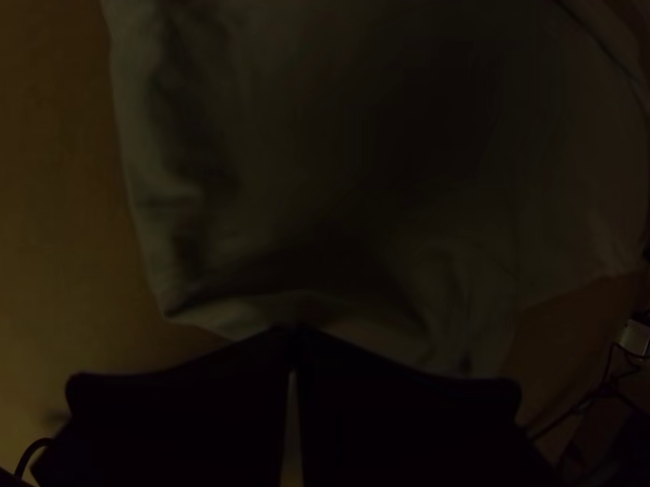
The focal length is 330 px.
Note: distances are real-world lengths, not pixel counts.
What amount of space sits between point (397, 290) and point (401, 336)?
0.025 m

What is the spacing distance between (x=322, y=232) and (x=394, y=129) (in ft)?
0.205

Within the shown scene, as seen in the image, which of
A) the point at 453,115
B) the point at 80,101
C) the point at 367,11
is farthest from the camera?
the point at 453,115

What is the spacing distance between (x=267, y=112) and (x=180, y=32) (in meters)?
0.054

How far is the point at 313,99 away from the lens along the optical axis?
0.135 metres

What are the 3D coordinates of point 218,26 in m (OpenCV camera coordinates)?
(-0.044, -0.095, 0.111)

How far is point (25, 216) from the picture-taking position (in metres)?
0.105

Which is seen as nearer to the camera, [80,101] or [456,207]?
[80,101]

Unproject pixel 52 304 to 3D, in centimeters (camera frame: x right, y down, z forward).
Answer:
(-13.4, 3.1, 11.6)

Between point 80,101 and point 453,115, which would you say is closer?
point 80,101

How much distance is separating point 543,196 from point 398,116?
0.429ft

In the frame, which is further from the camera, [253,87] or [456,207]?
[456,207]

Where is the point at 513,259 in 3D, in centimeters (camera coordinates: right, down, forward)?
(12.6, 1.0, 18.8)

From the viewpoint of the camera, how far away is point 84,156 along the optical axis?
0.364 ft

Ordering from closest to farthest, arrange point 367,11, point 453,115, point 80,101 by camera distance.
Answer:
point 80,101, point 367,11, point 453,115

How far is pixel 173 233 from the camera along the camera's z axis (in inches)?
4.99

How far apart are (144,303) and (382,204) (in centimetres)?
12.2

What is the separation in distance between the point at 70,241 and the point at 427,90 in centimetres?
19.2

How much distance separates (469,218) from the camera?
0.538ft

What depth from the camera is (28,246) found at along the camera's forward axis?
0.107 meters

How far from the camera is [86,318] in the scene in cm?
12.3

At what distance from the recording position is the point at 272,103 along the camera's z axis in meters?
0.130

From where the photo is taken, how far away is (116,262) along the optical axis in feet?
0.408
